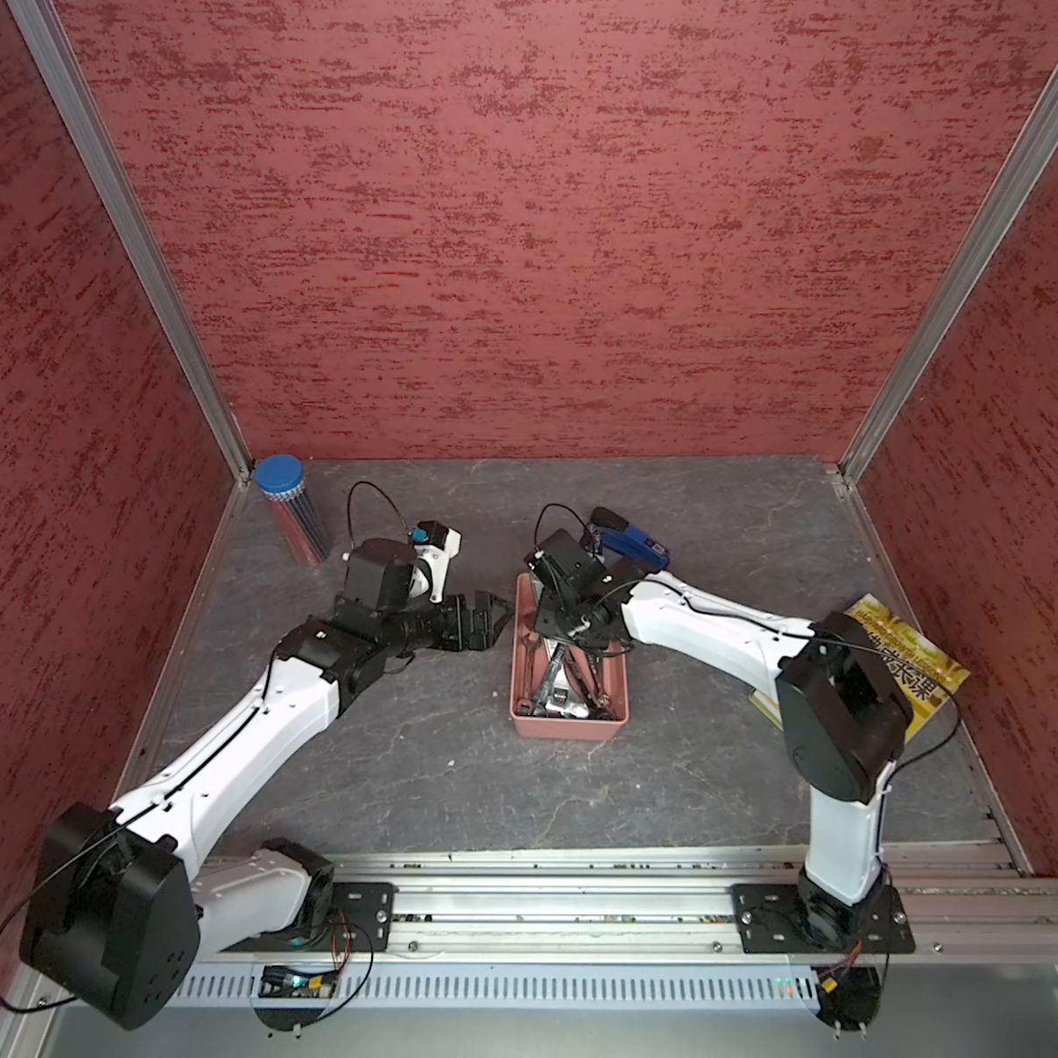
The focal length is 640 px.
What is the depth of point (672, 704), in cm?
93.5
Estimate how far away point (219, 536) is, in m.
1.184
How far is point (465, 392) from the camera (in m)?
1.142
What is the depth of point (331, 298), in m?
1.000
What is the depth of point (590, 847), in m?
0.810
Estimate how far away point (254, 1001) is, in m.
0.709
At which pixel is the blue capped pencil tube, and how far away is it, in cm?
(279, 479), 93.7 cm
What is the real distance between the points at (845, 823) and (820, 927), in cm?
18.5
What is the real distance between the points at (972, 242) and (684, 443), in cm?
51.9
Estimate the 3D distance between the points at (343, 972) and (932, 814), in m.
0.763
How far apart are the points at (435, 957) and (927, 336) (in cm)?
113.9
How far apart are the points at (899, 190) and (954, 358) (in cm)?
27.9
